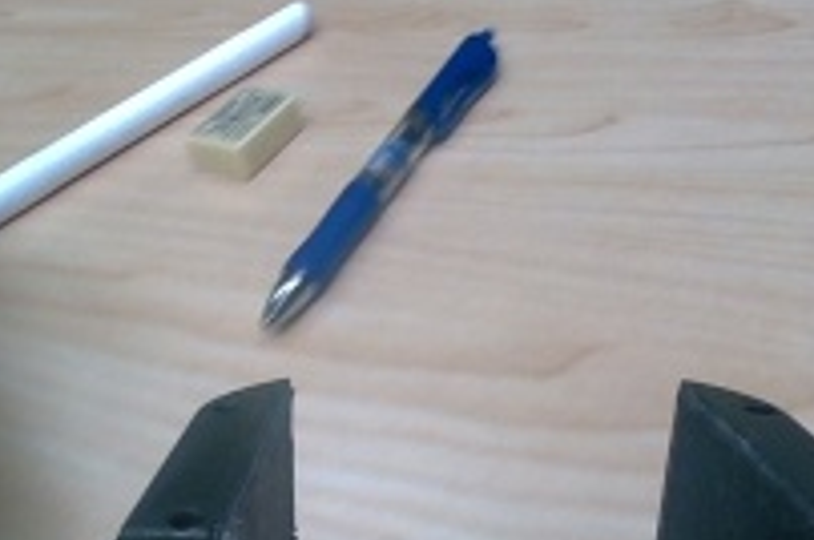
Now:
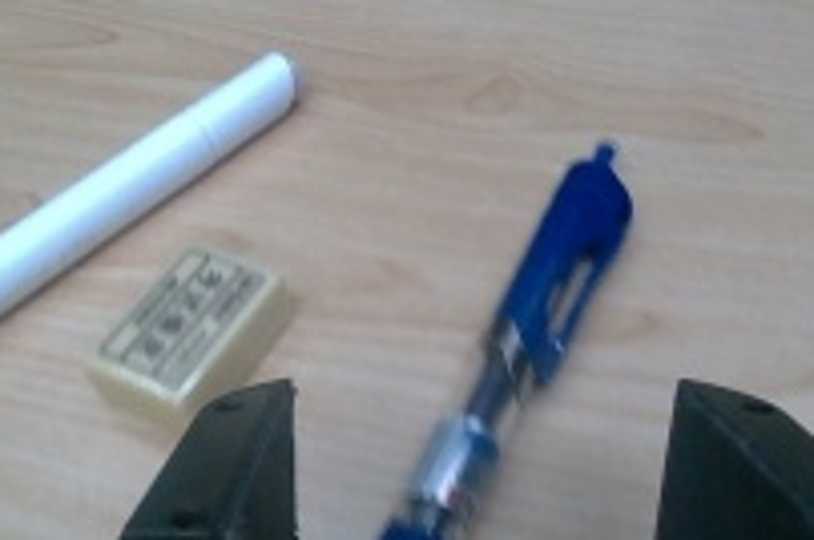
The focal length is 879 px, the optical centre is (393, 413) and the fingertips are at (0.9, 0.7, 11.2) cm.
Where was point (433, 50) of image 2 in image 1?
[396, 2]
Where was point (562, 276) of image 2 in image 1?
[451, 89]
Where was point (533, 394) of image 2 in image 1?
[433, 142]
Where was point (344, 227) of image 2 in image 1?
[335, 87]
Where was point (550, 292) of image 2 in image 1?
[443, 96]
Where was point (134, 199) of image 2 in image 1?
[215, 78]
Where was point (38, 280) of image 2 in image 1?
[160, 119]
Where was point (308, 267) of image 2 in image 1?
[313, 106]
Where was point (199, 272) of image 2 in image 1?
[249, 97]
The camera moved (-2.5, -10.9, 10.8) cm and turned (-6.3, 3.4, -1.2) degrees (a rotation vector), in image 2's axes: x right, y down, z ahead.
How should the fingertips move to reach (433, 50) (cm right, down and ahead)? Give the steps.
Match in image 1: (396, 2)
Lens distortion: small
Without the rotation = (396, 2) rotated by (6.3, -3.4, 1.2) degrees = (353, -124)
Parallax in y = -124 - 50 = -174 px
Pixels from centre = -124 - 413 = -537 px
Depth = (focal length * move down - pixels from centre * move ahead) / parallax = (879 * (-10.9) - (-537) * 10.8) / (-174) = (-9581.1 - (-5799.6)) / (-174) = -3781.5 / (-174) = 21.7 cm
Right of the camera = (x - centre x) * depth / focal length = (433 - 393) * 21.7 / 879 = 1.0 cm
Down from the camera = (y - centre y) * depth / focal length = (50 - 413) * 21.7 / 879 = -9.0 cm
From the fingertips = (right, down, depth) - fingertips = (1.0, -9.0, 21.7) - (0.9, 0.7, 11.2) = (0.1, -9.7, 10.5) cm
Between the fingers? no
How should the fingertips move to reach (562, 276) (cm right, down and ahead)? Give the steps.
Match in image 1: (451, 89)
Lens distortion: small
Without the rotation = (451, 89) rotated by (6.3, -3.4, 1.2) degrees = (408, -24)
Parallax in y = -24 - 276 = -300 px
Pixels from centre = -24 - 413 = -437 px
Depth = (focal length * move down - pixels from centre * move ahead) / parallax = (879 * (-10.9) - (-437) * 10.8) / (-300) = (-9581.1 - (-4719.6)) / (-300) = -4861.5 / (-300) = 16.2 cm
Right of the camera = (x - centre x) * depth / focal length = (562 - 393) * 16.2 / 879 = 3.1 cm
Down from the camera = (y - centre y) * depth / focal length = (276 - 413) * 16.2 / 879 = -2.5 cm
From the fingertips = (right, down, depth) - fingertips = (3.1, -2.5, 16.2) - (0.9, 0.7, 11.2) = (2.2, -3.2, 5.0) cm
Between the fingers? no
